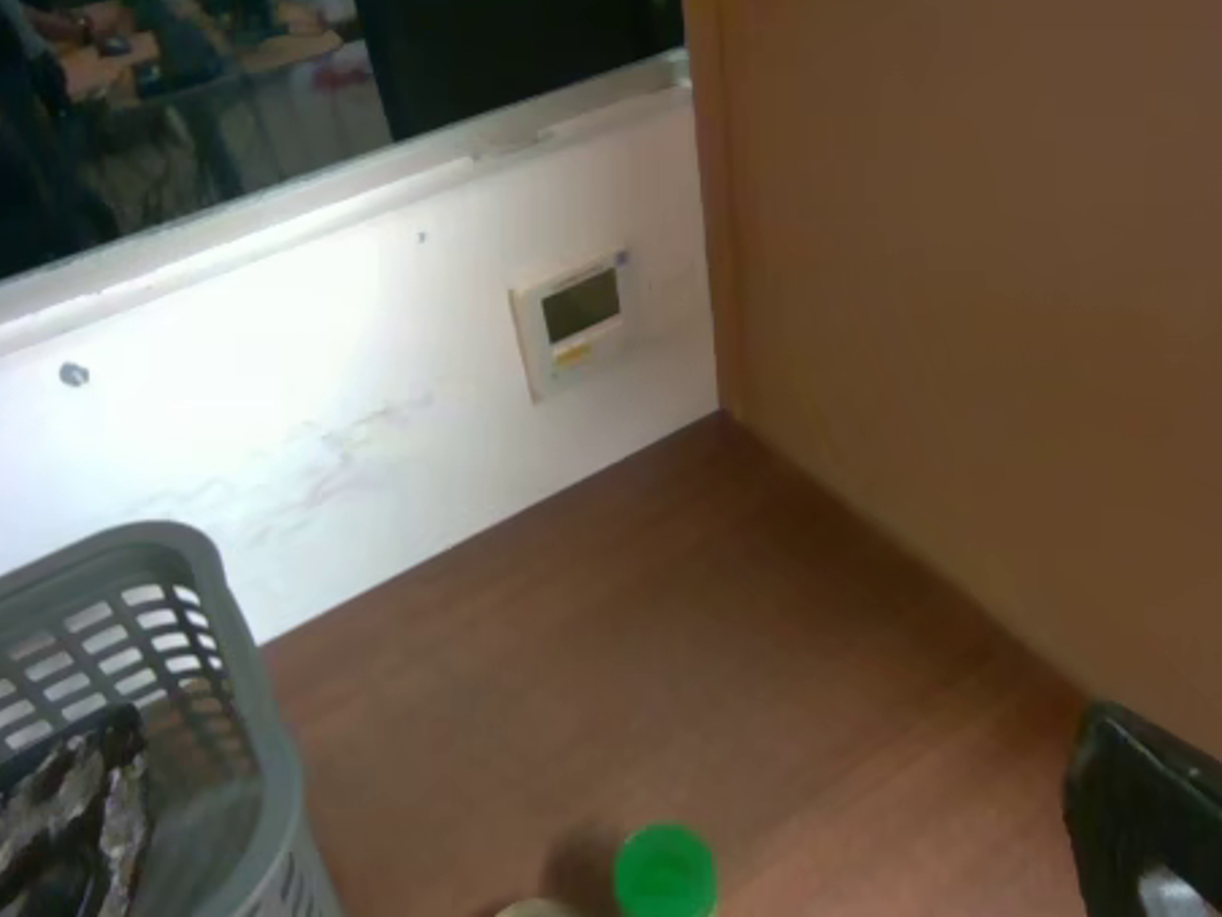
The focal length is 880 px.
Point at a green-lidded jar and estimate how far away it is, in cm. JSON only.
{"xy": [663, 866], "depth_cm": 56.5}
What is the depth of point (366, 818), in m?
0.70
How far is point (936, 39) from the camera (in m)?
0.58
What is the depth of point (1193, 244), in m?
0.49
